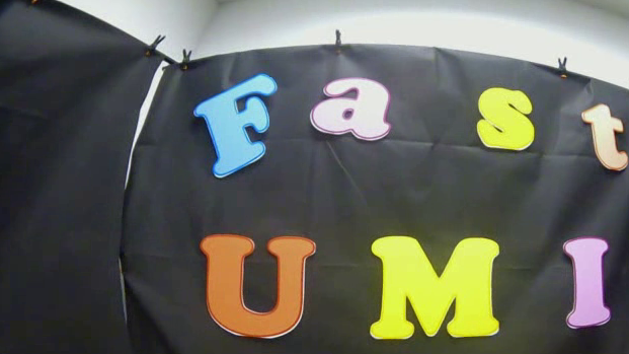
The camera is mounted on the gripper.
From the lens, the surface at column 468, row 206 is about 682 millimetres away.
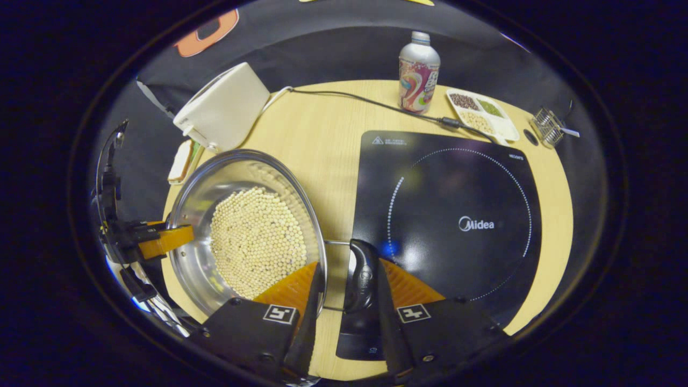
From the lens, the surface at column 481, row 153 is about 170 millimetres away.
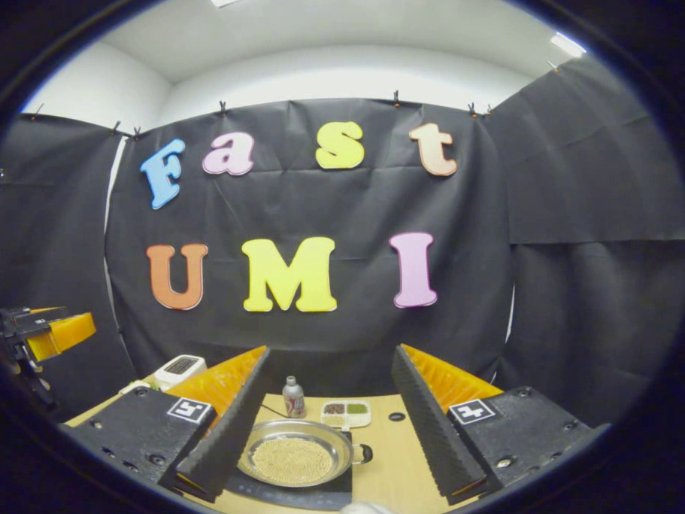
From the lens, the surface at column 474, row 225 is about 863 millimetres away.
